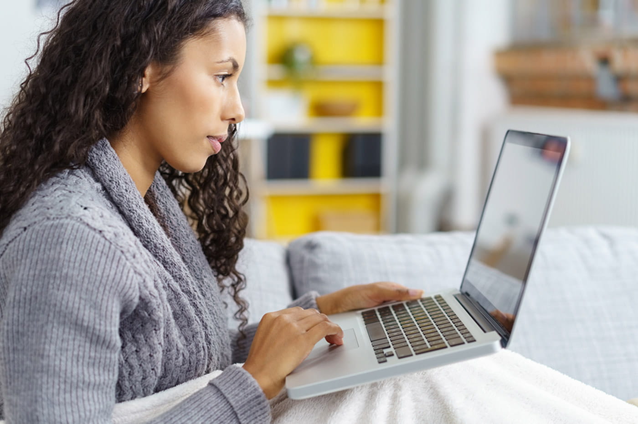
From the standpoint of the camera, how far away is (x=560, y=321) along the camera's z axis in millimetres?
1390

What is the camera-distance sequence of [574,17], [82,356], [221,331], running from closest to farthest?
[82,356] < [221,331] < [574,17]

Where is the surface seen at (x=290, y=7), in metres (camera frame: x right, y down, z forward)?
(-0.17, -1.23, 4.21)

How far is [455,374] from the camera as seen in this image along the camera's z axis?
930 mm

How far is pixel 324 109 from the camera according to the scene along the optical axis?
4.32m

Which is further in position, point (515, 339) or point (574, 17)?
point (574, 17)

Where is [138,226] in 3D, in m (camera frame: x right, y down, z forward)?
(-0.23, 0.02, 0.89)

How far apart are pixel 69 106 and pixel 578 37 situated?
3.29 meters

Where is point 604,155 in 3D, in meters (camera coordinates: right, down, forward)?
(1.30, -0.26, 3.18)

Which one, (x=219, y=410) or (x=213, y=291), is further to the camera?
(x=213, y=291)

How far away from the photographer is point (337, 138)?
14.8 ft

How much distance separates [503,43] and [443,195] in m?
0.99

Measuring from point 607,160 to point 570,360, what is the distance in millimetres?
2053

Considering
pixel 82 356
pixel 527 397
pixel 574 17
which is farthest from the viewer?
pixel 574 17

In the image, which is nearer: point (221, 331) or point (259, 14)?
point (221, 331)

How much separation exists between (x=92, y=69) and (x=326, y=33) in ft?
12.1

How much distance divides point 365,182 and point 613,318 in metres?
3.08

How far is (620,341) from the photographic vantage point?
54.2 inches

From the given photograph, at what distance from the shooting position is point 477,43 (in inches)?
165

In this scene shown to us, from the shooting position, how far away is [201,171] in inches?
48.4

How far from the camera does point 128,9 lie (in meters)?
0.88

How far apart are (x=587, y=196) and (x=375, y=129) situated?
152cm

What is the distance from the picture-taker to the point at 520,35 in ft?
13.7
